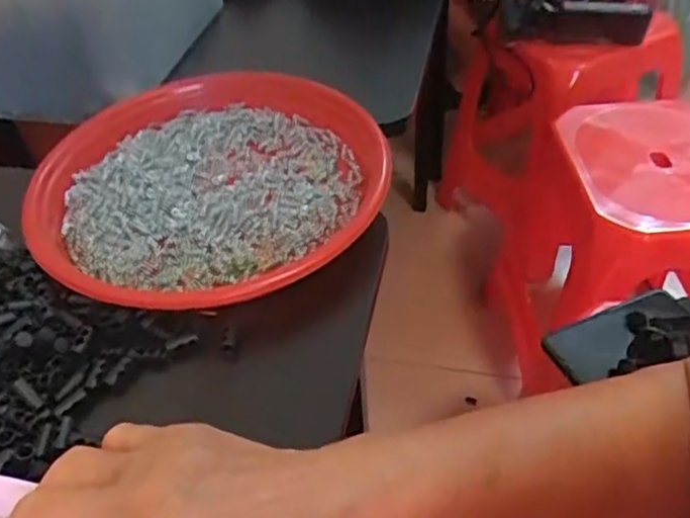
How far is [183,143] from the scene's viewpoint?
18.57 inches

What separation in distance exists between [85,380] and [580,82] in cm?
102.8

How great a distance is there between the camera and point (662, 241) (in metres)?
0.815

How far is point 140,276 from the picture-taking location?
38.8 cm

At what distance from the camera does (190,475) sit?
0.791 ft

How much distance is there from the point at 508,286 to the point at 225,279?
128.5 centimetres

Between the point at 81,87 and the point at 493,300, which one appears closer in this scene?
the point at 81,87

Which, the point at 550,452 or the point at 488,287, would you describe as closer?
the point at 550,452

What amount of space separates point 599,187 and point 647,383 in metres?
0.649

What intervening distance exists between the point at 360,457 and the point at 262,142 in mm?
280

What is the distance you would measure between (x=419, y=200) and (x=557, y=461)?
1.309m

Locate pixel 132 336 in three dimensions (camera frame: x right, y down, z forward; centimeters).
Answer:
(-11.9, 4.3, 35.6)

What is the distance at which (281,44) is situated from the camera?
0.885 m

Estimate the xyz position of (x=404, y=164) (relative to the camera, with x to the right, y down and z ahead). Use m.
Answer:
(0.165, -0.262, 1.755)

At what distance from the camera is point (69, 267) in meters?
0.374

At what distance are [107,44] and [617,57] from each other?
3.051ft

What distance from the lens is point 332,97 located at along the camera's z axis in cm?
48.3

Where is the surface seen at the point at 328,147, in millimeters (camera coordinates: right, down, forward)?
(-12, -82, 467)

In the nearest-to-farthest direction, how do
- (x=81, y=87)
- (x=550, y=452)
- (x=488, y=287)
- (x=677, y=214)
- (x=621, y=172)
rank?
(x=550, y=452)
(x=81, y=87)
(x=677, y=214)
(x=621, y=172)
(x=488, y=287)

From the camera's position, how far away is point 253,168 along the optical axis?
1.499 feet

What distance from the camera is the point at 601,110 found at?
0.975 metres

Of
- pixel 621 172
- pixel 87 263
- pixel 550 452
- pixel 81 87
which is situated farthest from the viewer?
pixel 621 172

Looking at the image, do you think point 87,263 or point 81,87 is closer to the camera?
point 87,263
